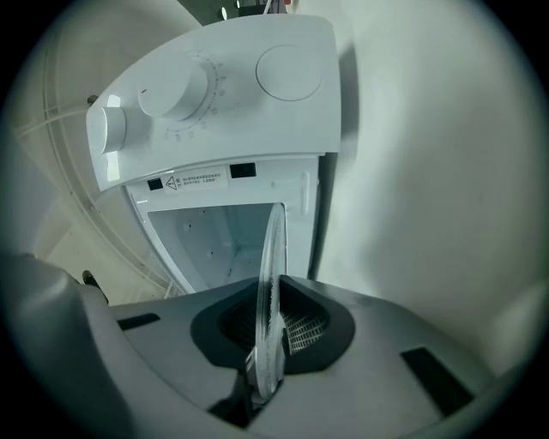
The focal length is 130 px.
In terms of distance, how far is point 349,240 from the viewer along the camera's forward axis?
4.07 inches

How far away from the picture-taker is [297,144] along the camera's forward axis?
0.228 ft

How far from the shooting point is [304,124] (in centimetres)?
6.3

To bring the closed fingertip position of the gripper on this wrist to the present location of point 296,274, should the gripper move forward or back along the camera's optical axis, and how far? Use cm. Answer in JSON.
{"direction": "forward", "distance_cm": 6.3}

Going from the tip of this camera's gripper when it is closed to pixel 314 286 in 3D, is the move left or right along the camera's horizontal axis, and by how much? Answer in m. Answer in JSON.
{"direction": "right", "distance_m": 0.034}

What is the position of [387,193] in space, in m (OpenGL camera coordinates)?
(0.060, 0.012, -0.058)

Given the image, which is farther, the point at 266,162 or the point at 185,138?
the point at 266,162

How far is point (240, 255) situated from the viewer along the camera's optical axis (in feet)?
1.427

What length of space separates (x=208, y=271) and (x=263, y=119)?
1.064ft

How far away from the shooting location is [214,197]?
0.378ft

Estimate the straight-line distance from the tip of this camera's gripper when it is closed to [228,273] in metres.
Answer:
0.314

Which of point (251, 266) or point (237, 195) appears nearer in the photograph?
point (237, 195)

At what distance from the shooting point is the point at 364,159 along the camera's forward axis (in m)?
0.072

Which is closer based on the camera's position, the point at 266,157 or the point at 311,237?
the point at 266,157

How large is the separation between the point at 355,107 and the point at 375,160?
0.042 meters

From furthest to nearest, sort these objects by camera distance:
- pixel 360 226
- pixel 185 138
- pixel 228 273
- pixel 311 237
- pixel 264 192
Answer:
pixel 228 273
pixel 311 237
pixel 264 192
pixel 360 226
pixel 185 138

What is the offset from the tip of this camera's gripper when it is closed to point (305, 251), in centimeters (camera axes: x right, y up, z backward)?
(4.1, 1.0, -4.3)

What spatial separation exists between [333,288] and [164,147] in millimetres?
151

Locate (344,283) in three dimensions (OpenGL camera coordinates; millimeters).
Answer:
(67, -68, -113)

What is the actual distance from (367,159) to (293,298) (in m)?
0.110

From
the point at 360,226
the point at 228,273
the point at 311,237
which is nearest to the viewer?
the point at 360,226

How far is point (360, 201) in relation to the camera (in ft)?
0.275

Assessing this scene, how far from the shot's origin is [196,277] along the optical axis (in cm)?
21.5

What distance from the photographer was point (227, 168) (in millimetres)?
102

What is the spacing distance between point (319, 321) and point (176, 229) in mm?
225

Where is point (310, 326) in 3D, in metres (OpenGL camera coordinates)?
(0.022, -0.074, -0.070)

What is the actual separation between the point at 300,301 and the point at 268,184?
9.5 cm
